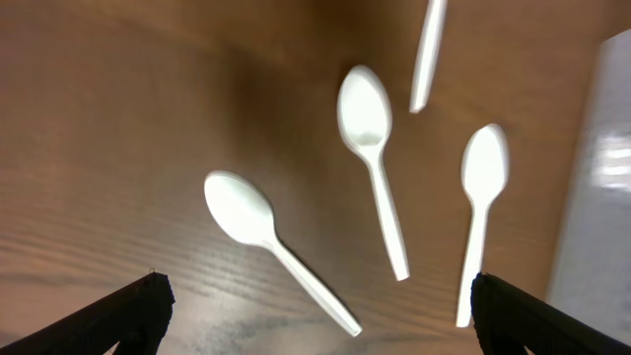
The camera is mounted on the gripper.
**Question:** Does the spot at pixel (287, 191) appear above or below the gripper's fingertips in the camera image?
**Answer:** above

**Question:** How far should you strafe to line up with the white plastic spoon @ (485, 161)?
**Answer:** 5.5 inches right

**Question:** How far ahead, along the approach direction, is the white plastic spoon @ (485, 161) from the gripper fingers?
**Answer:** 6.8 inches

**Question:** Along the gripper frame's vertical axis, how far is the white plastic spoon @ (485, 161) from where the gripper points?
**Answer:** 1.2 inches down

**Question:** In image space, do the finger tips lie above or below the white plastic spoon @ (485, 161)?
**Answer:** below

